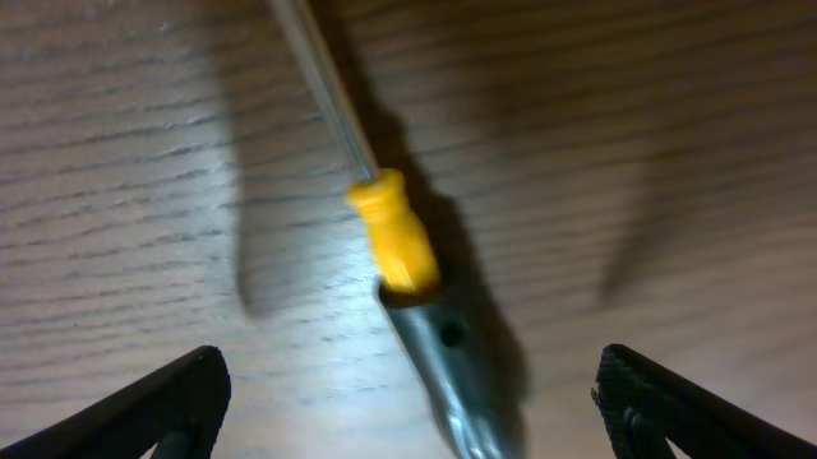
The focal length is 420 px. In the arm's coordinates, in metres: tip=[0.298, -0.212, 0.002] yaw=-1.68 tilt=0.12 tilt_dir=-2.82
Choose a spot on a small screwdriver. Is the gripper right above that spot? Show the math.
Small screwdriver: pixel (418, 292)
Where the gripper would land: (403, 371)
Gap right in the picture ≈ 0.003 m
Gap up in the picture ≈ 0.022 m
Picture right, in the arm's axes = (cos(yaw), sin(yaw)) = (cos(-1.68), sin(-1.68)) = (-0.109, -0.994)
Picture up, in the arm's axes = (-sin(yaw), cos(yaw)) = (0.994, -0.109)
Move = gap right × picture right + gap up × picture up = 0.003 × (-0.109, -0.994) + 0.022 × (0.994, -0.109) = (0.022, -0.005) m
Goal = tip + move = (0.298, -0.212) + (0.022, -0.005) = (0.320, -0.217) m
Length of the move = √(0.022² + (-0.005)²) = 0.023 m
Lined up (within 0.02 m)? 0.023 ≥ 0.02, so no
